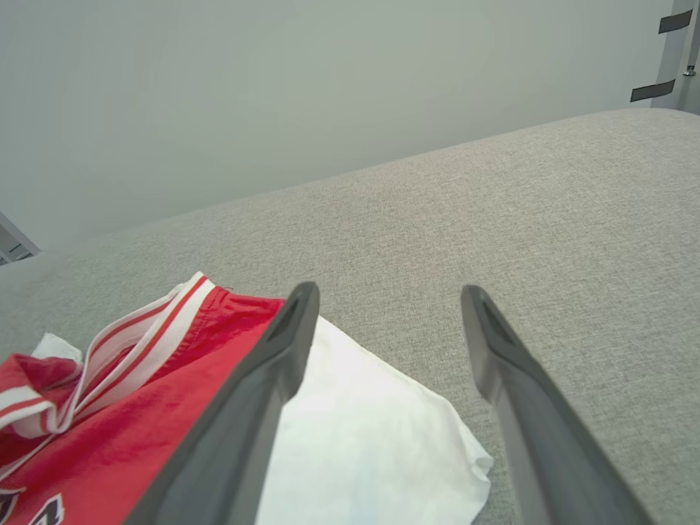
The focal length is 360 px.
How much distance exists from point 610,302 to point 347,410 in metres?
0.14

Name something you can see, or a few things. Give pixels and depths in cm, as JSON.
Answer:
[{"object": "pale wall", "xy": [276, 87], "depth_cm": 52.5}, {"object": "jersey", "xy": [130, 407], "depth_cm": 19.1}]

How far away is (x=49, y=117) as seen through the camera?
570mm

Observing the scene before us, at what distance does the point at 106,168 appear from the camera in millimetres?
625

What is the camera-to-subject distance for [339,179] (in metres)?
0.39

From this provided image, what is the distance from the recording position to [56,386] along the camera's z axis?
0.21m

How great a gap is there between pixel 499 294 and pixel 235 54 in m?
0.49

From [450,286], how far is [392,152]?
42.1 cm

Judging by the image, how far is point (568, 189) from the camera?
0.25 metres

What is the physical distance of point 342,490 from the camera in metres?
0.15

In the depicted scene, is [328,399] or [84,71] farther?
[84,71]

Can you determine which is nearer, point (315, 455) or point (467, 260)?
point (315, 455)

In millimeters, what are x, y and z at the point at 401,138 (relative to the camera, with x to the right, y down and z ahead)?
(83, -200, 568)

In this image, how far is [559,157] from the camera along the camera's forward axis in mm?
293

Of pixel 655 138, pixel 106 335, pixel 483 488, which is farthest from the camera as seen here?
pixel 655 138

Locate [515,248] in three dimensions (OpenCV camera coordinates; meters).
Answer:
(0.106, -0.009, 0.221)

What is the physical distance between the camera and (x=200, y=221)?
38.0 centimetres

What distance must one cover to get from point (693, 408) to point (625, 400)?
25mm
